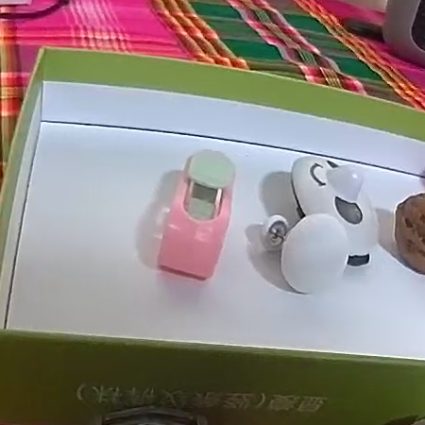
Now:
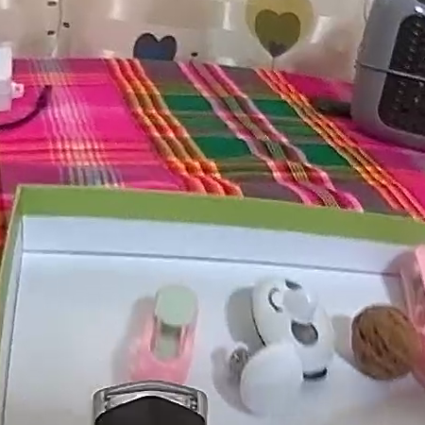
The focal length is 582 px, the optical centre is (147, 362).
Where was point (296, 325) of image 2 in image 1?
[340, 201]
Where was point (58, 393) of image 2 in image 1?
[75, 255]
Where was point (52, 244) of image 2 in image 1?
[74, 115]
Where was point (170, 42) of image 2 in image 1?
out of view
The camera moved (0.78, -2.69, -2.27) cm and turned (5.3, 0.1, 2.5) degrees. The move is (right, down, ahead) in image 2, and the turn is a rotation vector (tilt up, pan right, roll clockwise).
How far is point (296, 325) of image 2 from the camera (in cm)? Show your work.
In image 1: (340, 201)
Lens distortion: too large to triangulate
Depth by eye ≈ 21.6 cm
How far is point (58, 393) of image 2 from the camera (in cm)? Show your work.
In image 1: (75, 255)
Lens distortion: small
Without the rotation = (75, 255) rotated by (-5.3, -0.1, -2.5) degrees = (71, 313)
Disparity in y = 313 - 393 = -80 px
Pixels from centre = 313 - 362 = -49 px
Depth = (focal length · move down - pixels from centre · move ahead) / disparity = (582 · (-2.69) - (-49) · (-2.27)) / (-80) = (-1565.58 - 111.23) / (-80) = -1676.81 / (-80) = 21.0 cm
